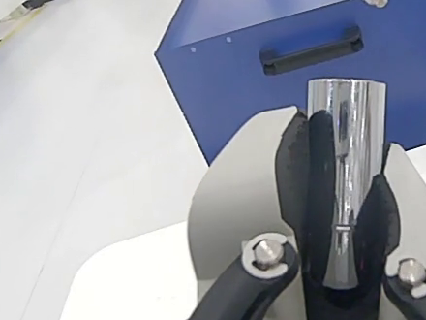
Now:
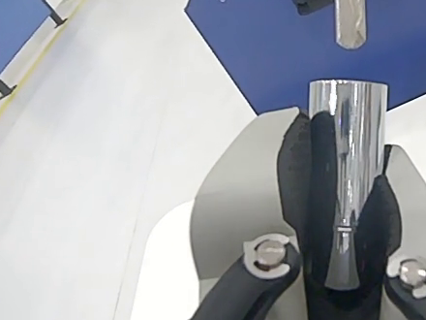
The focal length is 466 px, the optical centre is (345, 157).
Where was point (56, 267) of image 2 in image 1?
out of view
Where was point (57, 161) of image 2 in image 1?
out of view
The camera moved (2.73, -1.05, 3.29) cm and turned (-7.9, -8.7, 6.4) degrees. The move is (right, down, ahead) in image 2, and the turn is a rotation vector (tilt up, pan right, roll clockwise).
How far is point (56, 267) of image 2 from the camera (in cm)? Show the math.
In image 1: out of view, so can't triangulate
Depth by eye: about 180.2 cm
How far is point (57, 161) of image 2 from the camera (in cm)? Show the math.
In image 1: out of view, so can't triangulate
Depth by eye: about 251.5 cm
